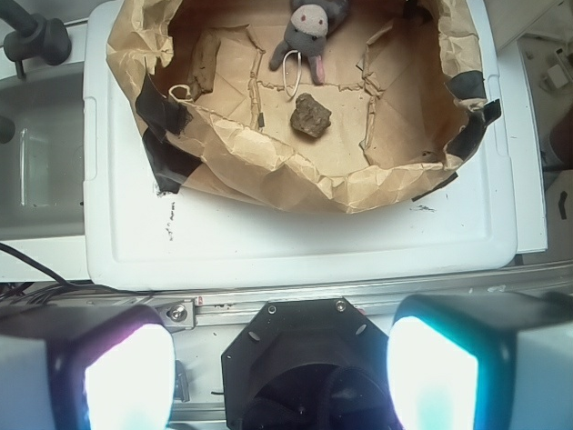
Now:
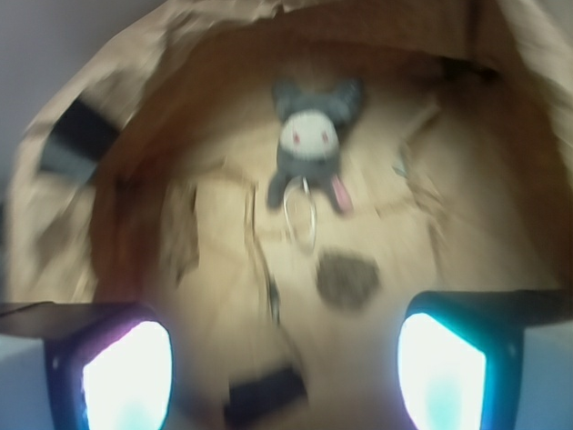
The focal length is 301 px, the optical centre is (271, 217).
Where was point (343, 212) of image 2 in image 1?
[317, 82]
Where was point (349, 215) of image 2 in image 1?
[320, 85]
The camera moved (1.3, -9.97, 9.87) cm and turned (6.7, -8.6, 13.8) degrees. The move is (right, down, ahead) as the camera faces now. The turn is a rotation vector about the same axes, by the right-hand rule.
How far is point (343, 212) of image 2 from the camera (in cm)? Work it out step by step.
Same point in image 1: (317, 82)
Lens distortion: small
With the camera's turn undone = (317, 82) rotated by (-6.7, 8.6, -13.8) degrees = (332, 107)
Shift in y = 107 - 212 = -105 px
Pixels from centre = 107 - 217 = -110 px
Depth = (focal length * move down - pixels from centre * move ahead) / shift = (301 * (-9.97) - (-110) * 9.87) / (-105) = (-3000.97 - (-1085.7)) / (-105) = -1915.27 / (-105) = 18.2 cm
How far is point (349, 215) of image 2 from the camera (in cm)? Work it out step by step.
Same point in image 1: (320, 85)
Lens distortion: small
With the camera's turn undone = (320, 85) rotated by (-6.7, 8.6, -13.8) degrees = (335, 109)
Shift in y = 109 - 215 = -106 px
Pixels from centre = 109 - 217 = -108 px
Depth = (focal length * move down - pixels from centre * move ahead) / shift = (301 * (-9.97) - (-108) * 9.87) / (-106) = (-3000.97 - (-1065.96)) / (-106) = -1935.01 / (-106) = 18.3 cm
